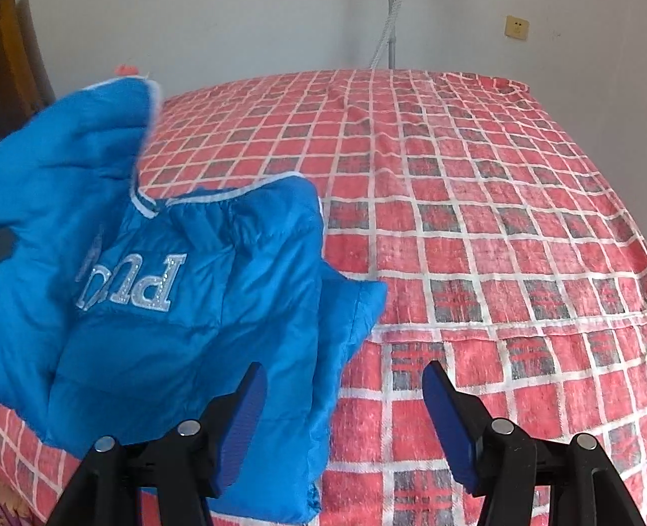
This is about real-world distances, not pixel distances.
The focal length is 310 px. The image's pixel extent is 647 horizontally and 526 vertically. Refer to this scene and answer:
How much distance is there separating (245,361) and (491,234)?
0.856ft

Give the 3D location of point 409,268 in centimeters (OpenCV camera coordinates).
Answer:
(7.6, 0.5, 26.7)

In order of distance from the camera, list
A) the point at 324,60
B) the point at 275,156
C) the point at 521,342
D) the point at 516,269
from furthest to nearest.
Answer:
the point at 324,60
the point at 275,156
the point at 516,269
the point at 521,342

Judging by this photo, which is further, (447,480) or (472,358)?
(472,358)

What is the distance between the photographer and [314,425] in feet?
0.518

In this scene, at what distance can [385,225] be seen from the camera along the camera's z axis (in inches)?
11.97

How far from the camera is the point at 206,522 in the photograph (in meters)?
0.042

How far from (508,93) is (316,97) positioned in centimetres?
46.8

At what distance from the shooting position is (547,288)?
0.234m

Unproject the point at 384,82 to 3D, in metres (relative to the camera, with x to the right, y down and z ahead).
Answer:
(0.132, -0.418, 0.611)

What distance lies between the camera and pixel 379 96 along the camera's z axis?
1.778 ft

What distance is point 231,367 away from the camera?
191mm

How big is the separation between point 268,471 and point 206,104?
29.64 inches

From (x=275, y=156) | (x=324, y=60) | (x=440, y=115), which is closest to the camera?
(x=275, y=156)

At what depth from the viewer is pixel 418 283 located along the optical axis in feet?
0.834

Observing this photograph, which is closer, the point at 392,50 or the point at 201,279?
the point at 201,279

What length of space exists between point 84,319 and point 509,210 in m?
0.464

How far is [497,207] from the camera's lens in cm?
30.9

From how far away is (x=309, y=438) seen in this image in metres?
0.152

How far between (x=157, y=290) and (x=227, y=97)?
0.600 meters

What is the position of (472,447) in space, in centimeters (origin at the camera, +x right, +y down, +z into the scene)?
(3.9, 4.8, 6.3)

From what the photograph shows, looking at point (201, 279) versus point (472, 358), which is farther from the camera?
point (201, 279)

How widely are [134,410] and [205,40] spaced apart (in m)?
1.344
